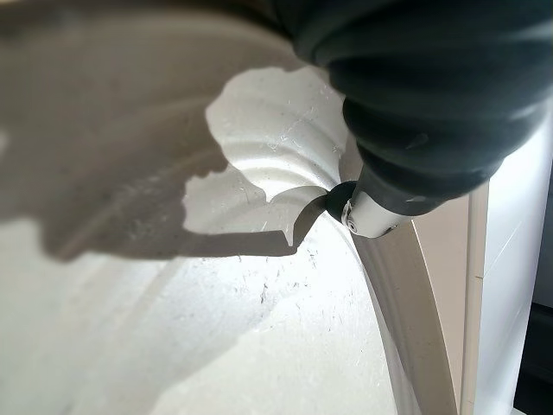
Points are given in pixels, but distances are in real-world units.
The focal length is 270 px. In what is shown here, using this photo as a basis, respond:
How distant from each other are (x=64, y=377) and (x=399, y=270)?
6.08 inches

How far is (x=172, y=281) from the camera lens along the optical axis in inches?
3.34

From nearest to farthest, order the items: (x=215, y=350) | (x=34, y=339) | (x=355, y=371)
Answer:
(x=34, y=339) < (x=215, y=350) < (x=355, y=371)

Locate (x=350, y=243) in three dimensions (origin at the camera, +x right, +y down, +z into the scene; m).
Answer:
(0.036, 0.011, 0.143)

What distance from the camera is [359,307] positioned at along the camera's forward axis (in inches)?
6.12

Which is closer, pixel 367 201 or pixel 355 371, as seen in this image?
pixel 367 201

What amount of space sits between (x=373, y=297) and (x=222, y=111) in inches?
5.31

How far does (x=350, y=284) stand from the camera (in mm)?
147

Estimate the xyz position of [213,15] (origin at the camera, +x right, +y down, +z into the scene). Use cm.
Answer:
(-2.0, -6.1, 8.0)

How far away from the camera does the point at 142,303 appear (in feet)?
0.262

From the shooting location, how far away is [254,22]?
87 millimetres

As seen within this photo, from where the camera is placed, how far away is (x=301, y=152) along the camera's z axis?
113 millimetres

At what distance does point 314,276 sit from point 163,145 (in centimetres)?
8.4

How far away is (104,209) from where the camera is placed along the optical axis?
2.79 inches

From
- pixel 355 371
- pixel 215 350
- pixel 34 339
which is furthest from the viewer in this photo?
pixel 355 371

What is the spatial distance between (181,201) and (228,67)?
0.046m

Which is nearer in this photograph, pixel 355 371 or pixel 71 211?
pixel 71 211

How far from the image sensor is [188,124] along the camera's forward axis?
8.3 centimetres

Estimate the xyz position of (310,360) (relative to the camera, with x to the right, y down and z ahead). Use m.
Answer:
(0.013, 0.066, 0.130)

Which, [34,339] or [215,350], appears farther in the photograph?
[215,350]

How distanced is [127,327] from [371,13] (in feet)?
0.312

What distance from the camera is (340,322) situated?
0.471 feet
